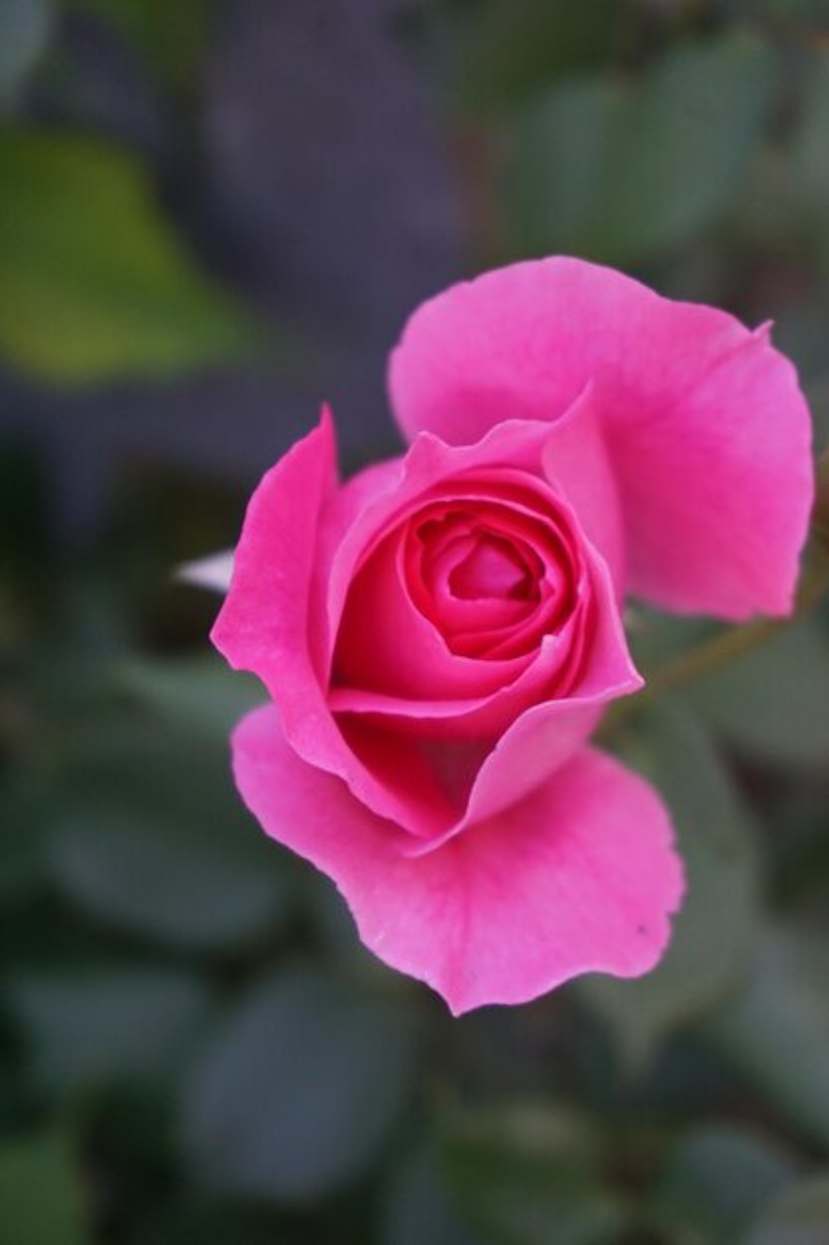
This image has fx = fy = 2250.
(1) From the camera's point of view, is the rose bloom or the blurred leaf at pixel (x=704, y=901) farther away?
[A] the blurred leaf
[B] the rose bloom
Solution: A
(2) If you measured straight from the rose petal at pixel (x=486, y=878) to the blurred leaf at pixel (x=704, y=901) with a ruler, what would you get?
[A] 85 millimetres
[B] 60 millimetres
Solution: A
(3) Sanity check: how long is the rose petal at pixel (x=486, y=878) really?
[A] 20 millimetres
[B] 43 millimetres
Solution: B
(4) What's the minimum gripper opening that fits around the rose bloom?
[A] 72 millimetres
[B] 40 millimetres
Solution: A
